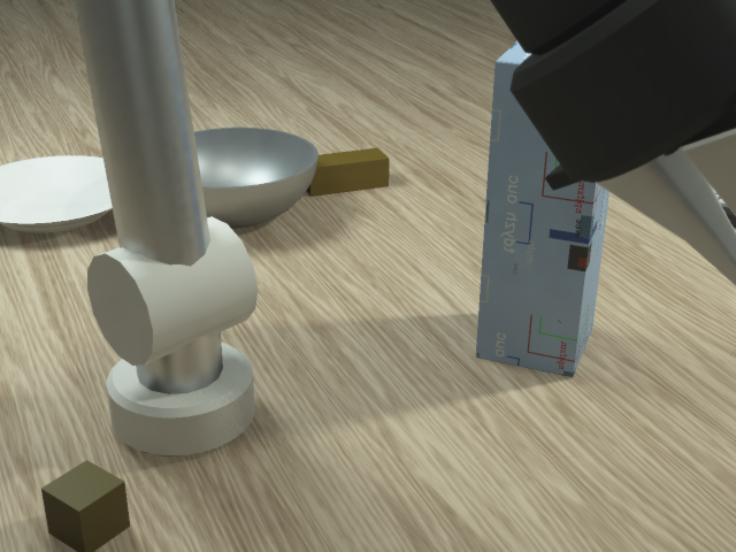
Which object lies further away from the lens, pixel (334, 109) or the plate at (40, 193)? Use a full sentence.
Between pixel (334, 109) and the plate at (40, 193), the object deeper in the scene is pixel (334, 109).
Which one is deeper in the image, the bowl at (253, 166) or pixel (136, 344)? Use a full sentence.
Of the two, pixel (136, 344) and the bowl at (253, 166), the farther is the bowl at (253, 166).
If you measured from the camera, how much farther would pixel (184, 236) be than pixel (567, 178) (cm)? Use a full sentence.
The depth of pixel (184, 236) exceeds that of pixel (567, 178) by 21.7 cm.
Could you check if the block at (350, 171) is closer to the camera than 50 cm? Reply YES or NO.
NO.
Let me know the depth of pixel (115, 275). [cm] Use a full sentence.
Pixel (115, 275) appears at a camera distance of 57.7 cm.
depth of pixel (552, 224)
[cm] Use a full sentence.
The camera sees pixel (552, 224) at a depth of 65.5 cm.
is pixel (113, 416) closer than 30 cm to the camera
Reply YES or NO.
NO.
